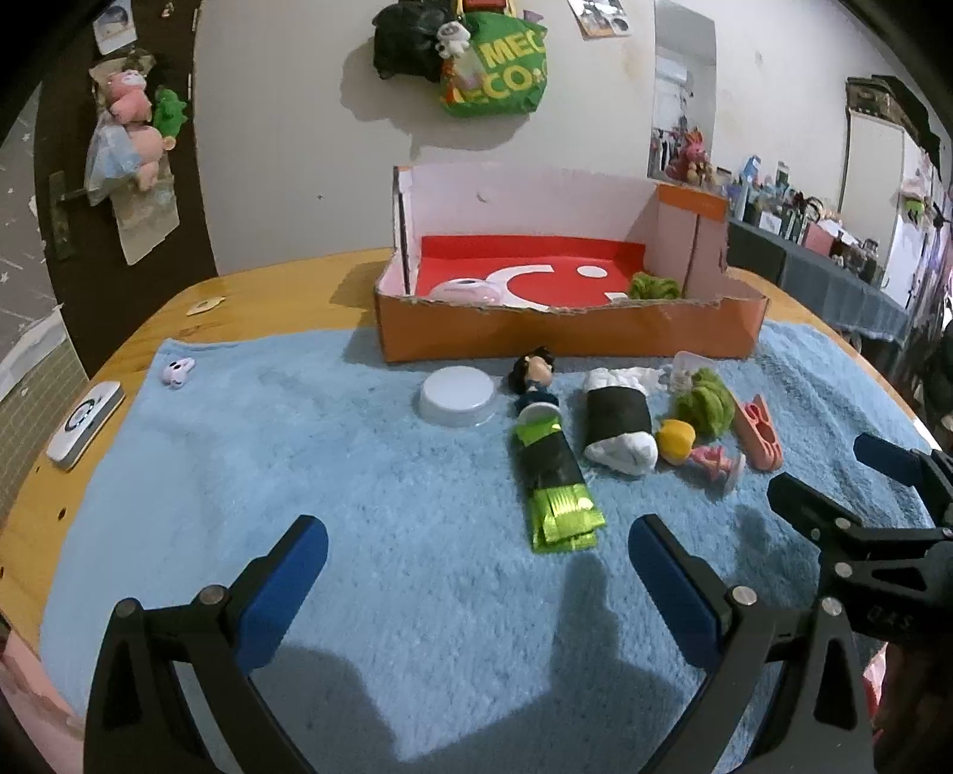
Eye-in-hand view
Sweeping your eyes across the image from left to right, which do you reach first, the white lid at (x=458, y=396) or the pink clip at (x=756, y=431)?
the white lid
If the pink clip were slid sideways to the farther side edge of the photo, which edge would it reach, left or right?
left
